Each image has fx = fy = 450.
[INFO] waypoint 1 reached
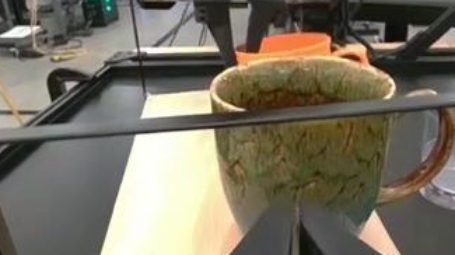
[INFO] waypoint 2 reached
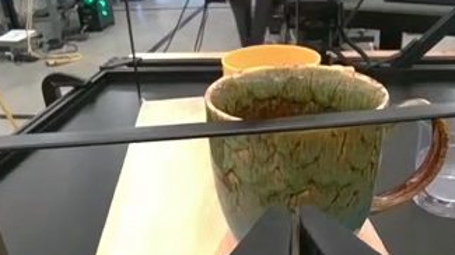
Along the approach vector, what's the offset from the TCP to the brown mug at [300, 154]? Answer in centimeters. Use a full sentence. The brown mug at [300, 154] lies ahead of the gripper tips, along the gripper axis, by 10.6 cm.
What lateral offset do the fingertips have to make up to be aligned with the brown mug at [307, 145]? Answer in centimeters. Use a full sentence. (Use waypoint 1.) The lateral shift required before the jaws line up with the brown mug at [307, 145] is 1.6 cm right.
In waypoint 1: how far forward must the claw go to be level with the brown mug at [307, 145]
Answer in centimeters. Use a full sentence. The forward offset of the brown mug at [307, 145] from the gripper's fingertips along the tool axis is 10.5 cm.
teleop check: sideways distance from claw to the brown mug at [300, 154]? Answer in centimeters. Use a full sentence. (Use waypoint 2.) The lateral shift required before the jaws line up with the brown mug at [300, 154] is 1.3 cm right.
